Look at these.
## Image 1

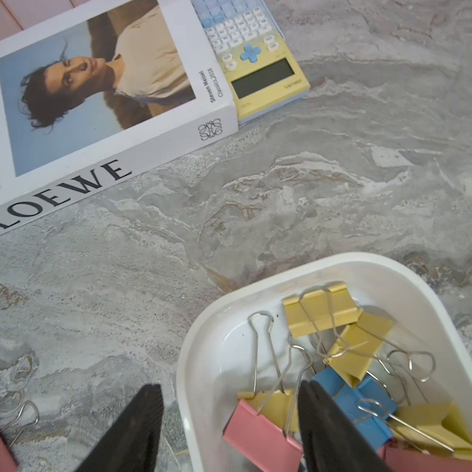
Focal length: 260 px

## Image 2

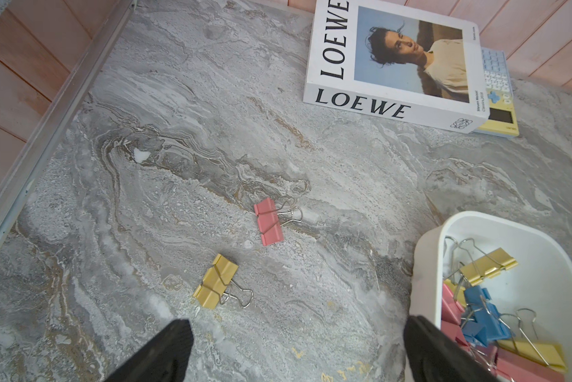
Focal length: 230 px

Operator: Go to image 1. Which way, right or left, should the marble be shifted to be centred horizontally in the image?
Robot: Left.
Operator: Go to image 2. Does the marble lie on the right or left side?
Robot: Left.
